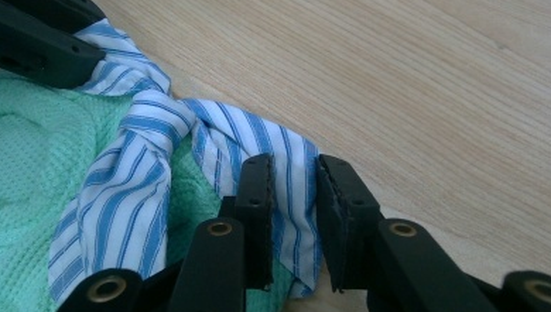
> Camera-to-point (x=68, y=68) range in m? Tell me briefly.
I'd estimate 0.115 meters.
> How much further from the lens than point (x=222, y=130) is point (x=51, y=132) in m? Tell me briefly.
Point (x=51, y=132) sits 0.023 meters further back.
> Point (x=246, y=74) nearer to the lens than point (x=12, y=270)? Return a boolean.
False
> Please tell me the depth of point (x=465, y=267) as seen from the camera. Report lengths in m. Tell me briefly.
Close to 0.102 meters.
